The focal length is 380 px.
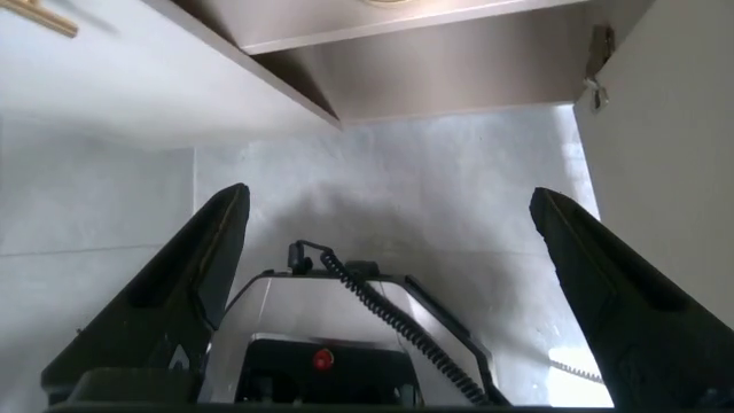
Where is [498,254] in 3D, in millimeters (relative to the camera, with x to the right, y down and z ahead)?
(254, 93, 715)

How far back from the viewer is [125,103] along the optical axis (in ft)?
1.675

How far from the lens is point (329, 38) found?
390 millimetres

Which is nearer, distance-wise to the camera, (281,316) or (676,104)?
(676,104)

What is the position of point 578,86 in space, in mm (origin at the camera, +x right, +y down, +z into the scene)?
(327, -182, 572)

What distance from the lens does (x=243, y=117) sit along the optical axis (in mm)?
588

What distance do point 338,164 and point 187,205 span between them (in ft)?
1.285

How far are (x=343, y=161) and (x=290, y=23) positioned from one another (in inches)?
16.95

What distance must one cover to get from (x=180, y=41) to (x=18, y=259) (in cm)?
48.8

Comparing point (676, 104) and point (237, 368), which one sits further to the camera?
point (237, 368)

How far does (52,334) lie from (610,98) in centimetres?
89.9

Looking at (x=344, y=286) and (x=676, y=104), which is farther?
(x=344, y=286)

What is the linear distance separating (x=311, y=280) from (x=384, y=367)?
16.2cm

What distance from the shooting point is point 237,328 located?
23.31 inches

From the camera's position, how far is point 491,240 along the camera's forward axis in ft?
2.360

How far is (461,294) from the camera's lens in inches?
28.94

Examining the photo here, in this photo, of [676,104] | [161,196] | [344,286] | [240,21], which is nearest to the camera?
[676,104]

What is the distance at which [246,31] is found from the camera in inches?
15.97

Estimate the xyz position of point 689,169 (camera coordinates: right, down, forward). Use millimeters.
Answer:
(274, -30, 313)

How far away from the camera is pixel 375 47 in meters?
0.674

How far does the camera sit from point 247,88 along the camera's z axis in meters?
0.468

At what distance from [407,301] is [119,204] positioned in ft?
1.959

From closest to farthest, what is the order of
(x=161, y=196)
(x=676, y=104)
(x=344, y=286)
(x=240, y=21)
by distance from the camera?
(x=676, y=104)
(x=240, y=21)
(x=344, y=286)
(x=161, y=196)
